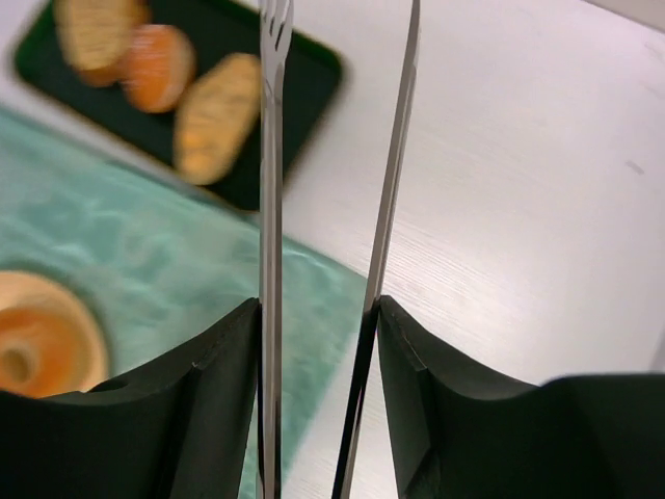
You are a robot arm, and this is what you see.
Operator: Determine whether pixel 145,428 is located at a distance greater than 0.03 m from the camera.
Robot: yep
Operator: Estimate the real-world distance between pixel 479,66 and pixel 338,244.
Robot: 0.228 m
Operator: Between pixel 638,48 and pixel 609,27, how far is it?
Robot: 0.035 m
Operator: Let me know the depth of pixel 609,27.
Robot: 0.407 m
Operator: What's the distance to pixel 149,321 from the camera position?
Robot: 0.382 m
Operator: Tell me the distance between the camera and pixel 338,244.
Robot: 0.389 m
Operator: Can you tell how far pixel 479,66 is from the camera?
Robot: 0.406 m
Operator: How far is pixel 538,311 from me, looking through this camera?
Robot: 0.377 m
